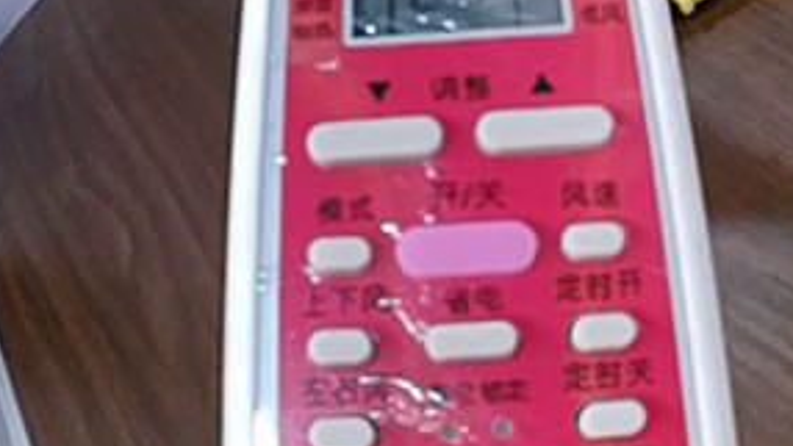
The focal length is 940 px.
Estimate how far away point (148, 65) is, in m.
0.485
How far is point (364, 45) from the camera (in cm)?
10.9
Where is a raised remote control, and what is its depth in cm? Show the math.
Position in the image: (469, 253)
Edge pixels: (225, 344), (718, 318)
Size in pixels = sqrt((718 - 225)^2 + (344 - 318)^2) = 494 px
Real size: about 5.2 cm
Distance = focal length * real size / size in pixels = 940 * 5.2 / 494 = 9.9 cm
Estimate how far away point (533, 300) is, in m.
0.095
